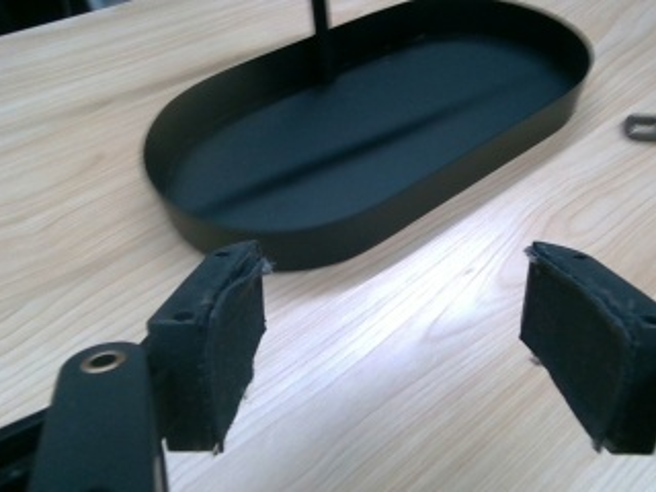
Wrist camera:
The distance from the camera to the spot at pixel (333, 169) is 26.2 centimeters.
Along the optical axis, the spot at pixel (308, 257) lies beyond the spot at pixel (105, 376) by 14.6 centimeters.
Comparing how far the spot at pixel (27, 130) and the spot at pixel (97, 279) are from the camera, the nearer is the spot at pixel (97, 279).
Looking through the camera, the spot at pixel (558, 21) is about 30.1 centimeters away.
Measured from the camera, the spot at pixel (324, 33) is 29.6 centimeters away.
